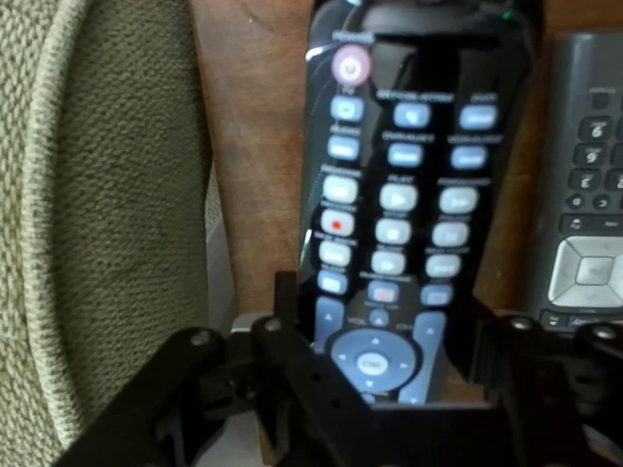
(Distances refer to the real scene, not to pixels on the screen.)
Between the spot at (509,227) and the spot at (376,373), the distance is 120mm.
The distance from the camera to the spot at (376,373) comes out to 148mm.
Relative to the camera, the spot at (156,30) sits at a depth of 192mm.
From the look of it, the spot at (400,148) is 117mm from the camera.
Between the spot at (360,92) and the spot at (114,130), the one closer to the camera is the spot at (360,92).
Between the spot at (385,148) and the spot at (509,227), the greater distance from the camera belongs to the spot at (509,227).
